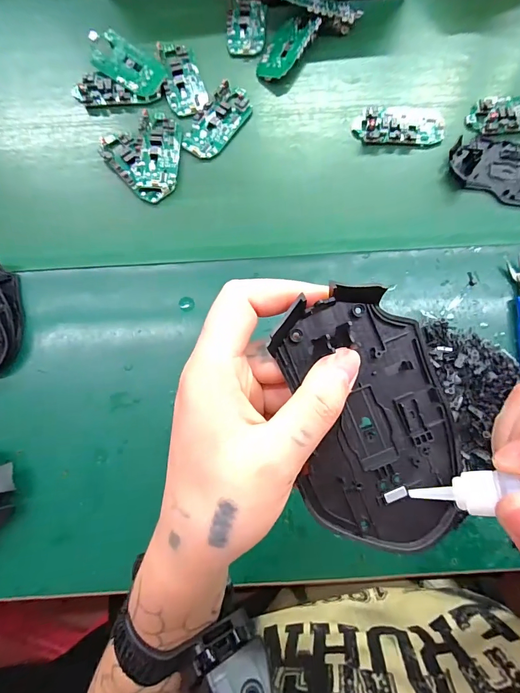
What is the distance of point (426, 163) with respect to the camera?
15.55 inches

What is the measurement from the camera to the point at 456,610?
0.830 feet

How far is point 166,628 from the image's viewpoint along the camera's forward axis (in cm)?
17.4

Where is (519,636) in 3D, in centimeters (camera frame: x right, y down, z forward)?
(15.6, 17.4, 21.5)

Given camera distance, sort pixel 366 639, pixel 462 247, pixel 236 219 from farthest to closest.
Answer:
pixel 236 219
pixel 462 247
pixel 366 639

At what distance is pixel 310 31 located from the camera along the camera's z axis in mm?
408

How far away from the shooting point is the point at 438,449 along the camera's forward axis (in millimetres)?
161

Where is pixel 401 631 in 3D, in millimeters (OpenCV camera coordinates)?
(96, 194, 243)

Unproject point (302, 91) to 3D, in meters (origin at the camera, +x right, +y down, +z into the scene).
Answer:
(0.050, -0.295, 0.412)

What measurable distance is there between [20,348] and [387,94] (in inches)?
18.92

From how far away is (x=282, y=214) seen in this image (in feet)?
1.337

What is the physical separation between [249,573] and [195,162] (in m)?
0.414

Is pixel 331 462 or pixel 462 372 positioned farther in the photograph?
pixel 462 372

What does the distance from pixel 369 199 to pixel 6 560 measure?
1.631ft

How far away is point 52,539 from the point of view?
32.3 centimetres

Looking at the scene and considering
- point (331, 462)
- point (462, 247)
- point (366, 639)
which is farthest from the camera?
point (462, 247)

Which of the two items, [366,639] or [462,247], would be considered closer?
[366,639]

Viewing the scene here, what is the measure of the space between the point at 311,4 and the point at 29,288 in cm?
44.0

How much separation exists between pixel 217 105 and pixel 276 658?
0.505m

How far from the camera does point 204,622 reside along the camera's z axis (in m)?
0.197

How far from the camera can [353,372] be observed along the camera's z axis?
0.511 ft

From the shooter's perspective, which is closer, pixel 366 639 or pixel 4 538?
pixel 366 639

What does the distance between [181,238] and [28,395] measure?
21.7cm
